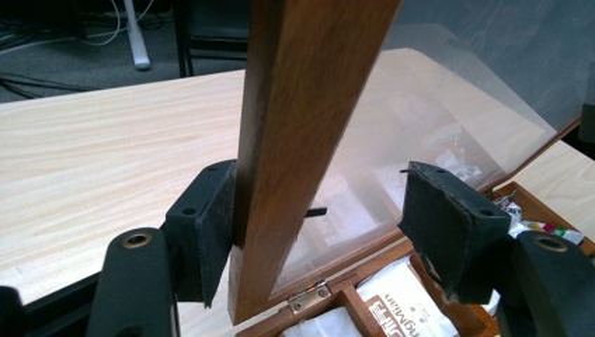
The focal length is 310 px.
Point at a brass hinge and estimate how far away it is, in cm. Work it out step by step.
Location: (310, 296)
Endpoints: (291, 305), (326, 288)
Apparent size = √((326 - 291)² + (305 - 288)²) = 39 px
Physical size ≈ 2.2 cm
Depth = focal length · physical size / apparent size = 310 · 2.2 / 39 = 17.5 cm
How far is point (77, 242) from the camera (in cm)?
21.9
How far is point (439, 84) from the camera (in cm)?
8.1
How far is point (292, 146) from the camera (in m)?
0.061
